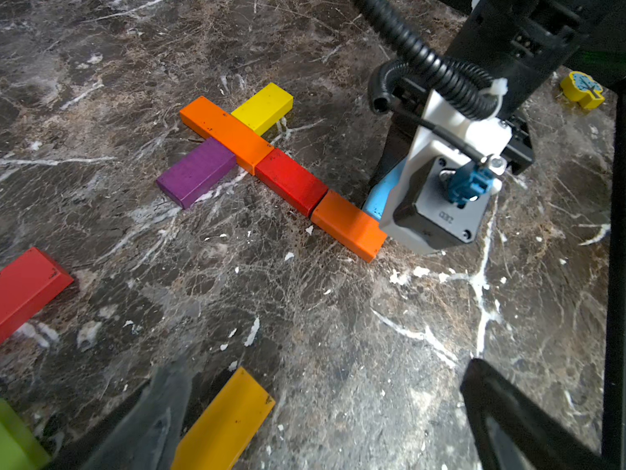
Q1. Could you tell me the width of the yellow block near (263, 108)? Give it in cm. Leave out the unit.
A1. 3.4

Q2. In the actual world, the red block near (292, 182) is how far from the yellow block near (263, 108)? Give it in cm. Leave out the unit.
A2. 8.5

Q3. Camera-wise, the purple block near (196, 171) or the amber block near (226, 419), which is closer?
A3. amber block

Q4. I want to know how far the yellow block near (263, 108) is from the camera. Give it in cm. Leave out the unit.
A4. 27.4

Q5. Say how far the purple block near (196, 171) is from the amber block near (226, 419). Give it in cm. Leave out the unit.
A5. 16.6

